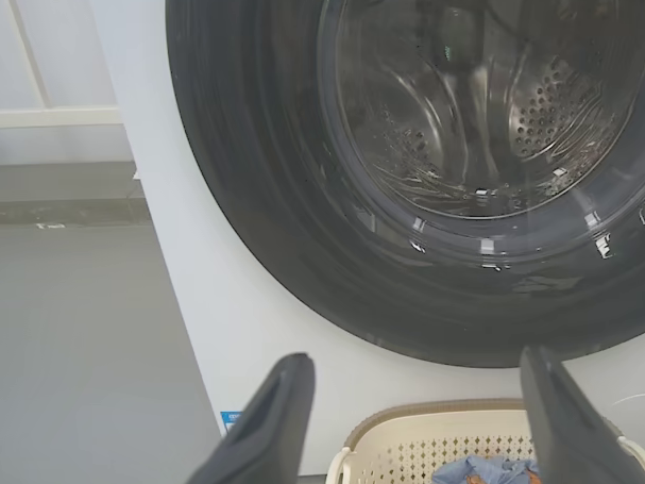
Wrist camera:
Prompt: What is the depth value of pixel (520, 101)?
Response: 42.5 cm.

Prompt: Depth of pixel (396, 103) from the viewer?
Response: 43.3 cm.

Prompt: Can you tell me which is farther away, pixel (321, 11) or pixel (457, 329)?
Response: Pixel (457, 329).

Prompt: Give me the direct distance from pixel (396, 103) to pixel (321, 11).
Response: 9.6 cm.

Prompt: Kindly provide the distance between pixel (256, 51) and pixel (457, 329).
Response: 26.3 cm.

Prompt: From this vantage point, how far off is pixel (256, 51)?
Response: 37.1 cm.

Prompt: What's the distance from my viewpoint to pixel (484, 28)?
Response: 39.5 cm.

